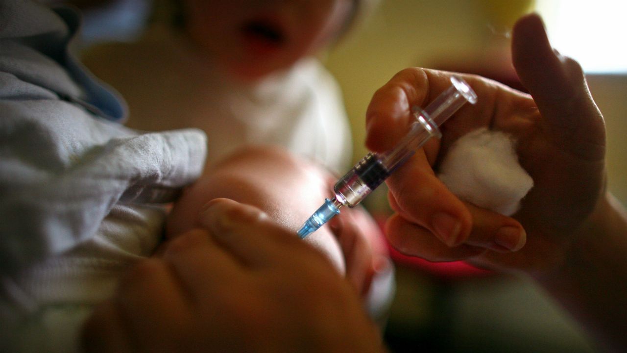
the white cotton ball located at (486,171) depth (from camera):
7 inches.
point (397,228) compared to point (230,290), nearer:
Point (230,290).
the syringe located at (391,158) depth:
7 inches.
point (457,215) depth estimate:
7 inches.
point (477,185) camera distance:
7 inches.
